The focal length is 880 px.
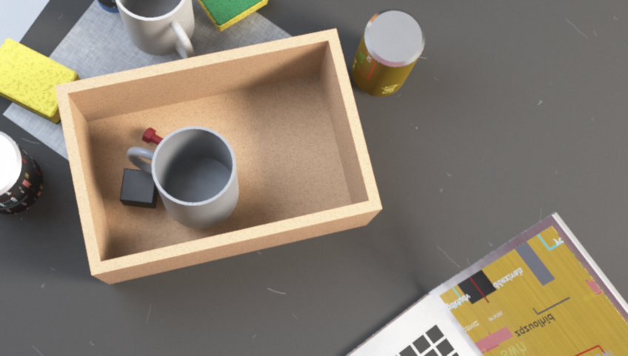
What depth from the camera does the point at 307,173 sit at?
1.033 metres

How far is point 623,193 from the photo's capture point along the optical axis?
41.84 inches

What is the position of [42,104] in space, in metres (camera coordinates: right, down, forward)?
(-0.304, -0.082, 0.990)

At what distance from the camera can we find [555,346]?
0.923m

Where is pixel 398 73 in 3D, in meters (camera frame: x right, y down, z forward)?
(0.092, -0.115, 0.969)

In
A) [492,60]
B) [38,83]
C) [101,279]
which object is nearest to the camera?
[101,279]

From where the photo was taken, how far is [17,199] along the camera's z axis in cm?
94.7

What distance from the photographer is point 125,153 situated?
3.348ft

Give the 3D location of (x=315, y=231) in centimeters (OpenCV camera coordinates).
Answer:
(0.1, 5.9, 97.1)

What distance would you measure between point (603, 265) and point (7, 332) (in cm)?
68.7

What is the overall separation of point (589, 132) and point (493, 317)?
0.274m

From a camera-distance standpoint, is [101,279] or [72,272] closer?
[101,279]

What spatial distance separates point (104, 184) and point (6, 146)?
0.449 feet

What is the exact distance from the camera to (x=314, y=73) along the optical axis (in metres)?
1.052

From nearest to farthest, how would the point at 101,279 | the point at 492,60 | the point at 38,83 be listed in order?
the point at 101,279 → the point at 38,83 → the point at 492,60

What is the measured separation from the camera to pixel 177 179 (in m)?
0.995

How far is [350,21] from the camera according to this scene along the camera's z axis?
1.077m

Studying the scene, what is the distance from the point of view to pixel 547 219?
869 millimetres

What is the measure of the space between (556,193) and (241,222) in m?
0.376

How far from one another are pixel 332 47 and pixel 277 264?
0.256m

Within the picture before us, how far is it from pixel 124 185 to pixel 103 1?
22.0cm

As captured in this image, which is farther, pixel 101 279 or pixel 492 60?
pixel 492 60

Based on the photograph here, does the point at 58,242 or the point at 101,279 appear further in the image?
the point at 58,242
